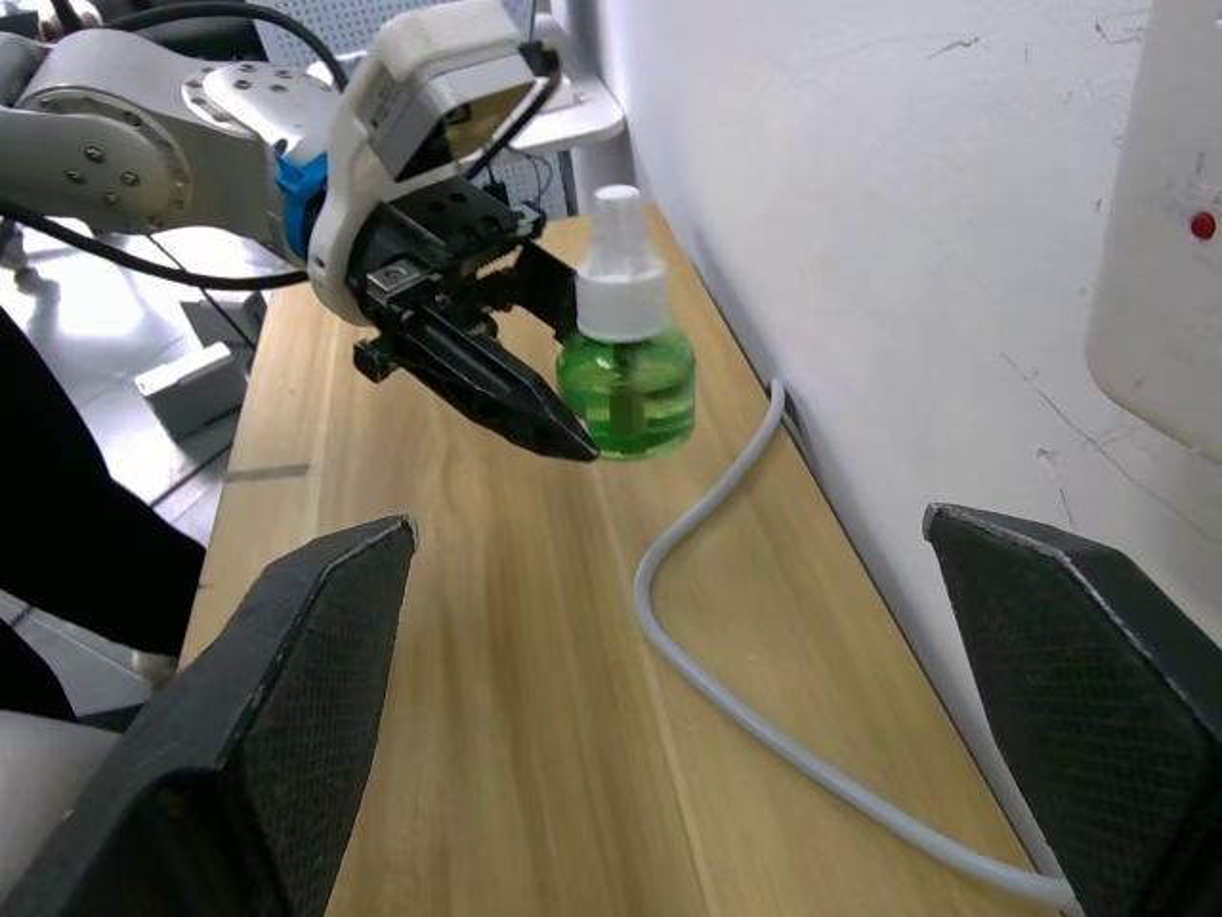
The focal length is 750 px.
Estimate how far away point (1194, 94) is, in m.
0.103
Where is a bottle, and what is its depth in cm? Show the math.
Position in the image: (625, 367)
Edge pixels: (564, 342), (669, 308)
Apparent size = √((669 - 564)² + (342 - 308)²) = 110 px
True size ≈ 3.4 cm
Distance from the camera = focal length · true size / apparent size = 750 · 3.4 / 110 = 23.2 cm
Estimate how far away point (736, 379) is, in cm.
41.1
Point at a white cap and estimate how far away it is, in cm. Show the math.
Position in the image: (621, 276)
Edge pixels: (617, 185), (625, 340)
Apparent size = √((625 - 617)² + (340 - 185)²) = 155 px
True size ≈ 4.3 cm
Distance from the camera = focal length · true size / apparent size = 750 · 4.3 / 155 = 20.8 cm
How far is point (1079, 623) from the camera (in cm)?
7.2
